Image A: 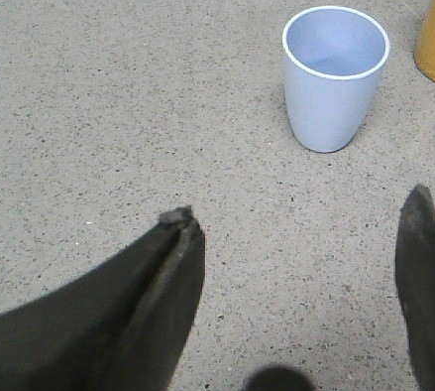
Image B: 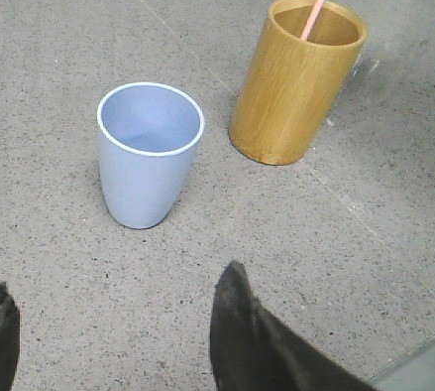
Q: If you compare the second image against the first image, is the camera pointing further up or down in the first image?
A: Down.
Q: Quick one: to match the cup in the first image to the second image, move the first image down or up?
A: Down.
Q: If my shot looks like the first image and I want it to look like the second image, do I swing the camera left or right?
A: Right.
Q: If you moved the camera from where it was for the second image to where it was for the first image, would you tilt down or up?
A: Down.
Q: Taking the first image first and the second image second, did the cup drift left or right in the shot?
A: Left.
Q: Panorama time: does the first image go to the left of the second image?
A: Yes.
